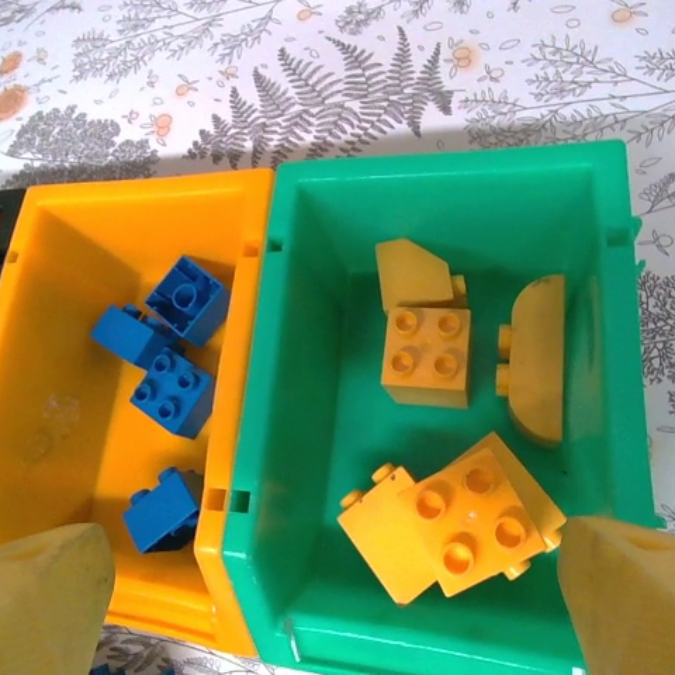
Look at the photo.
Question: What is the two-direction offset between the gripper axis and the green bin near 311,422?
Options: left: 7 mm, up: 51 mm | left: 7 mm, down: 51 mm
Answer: left: 7 mm, down: 51 mm

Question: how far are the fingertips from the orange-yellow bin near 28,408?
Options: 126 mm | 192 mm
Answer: 192 mm

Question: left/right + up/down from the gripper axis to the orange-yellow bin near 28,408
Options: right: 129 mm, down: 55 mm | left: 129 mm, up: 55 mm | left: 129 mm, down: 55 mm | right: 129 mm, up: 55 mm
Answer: left: 129 mm, down: 55 mm

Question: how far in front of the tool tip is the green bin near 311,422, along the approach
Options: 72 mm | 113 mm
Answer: 113 mm

